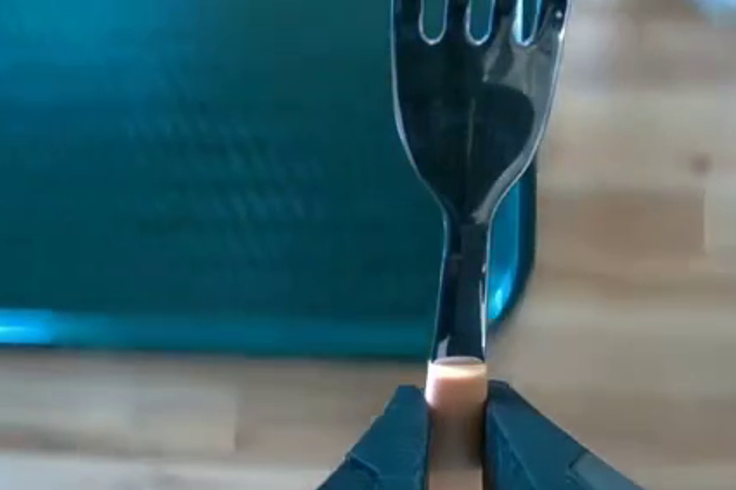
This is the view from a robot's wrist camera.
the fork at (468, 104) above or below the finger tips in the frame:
Above.
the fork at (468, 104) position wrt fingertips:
0 centimeters right, 6 centimeters up, 1 centimeter forward.
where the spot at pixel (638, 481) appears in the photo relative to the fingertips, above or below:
Below.
